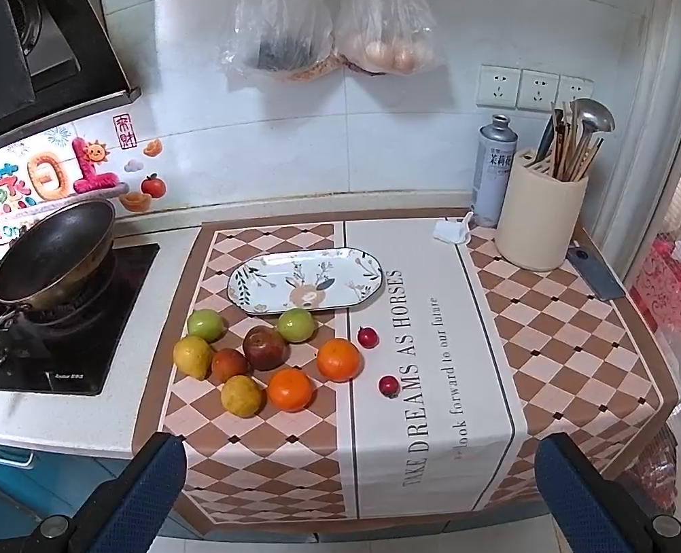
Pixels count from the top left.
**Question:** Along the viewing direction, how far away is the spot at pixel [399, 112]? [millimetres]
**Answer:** 816 mm from the camera.

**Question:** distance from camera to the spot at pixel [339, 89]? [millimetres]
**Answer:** 780 mm.

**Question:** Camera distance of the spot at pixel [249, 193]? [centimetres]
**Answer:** It's 93.8 cm away.

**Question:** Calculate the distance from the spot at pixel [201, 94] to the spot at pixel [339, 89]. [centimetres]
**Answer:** 27.8 cm

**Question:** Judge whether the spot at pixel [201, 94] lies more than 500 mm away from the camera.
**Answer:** Yes.

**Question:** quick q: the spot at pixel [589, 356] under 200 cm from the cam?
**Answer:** Yes.

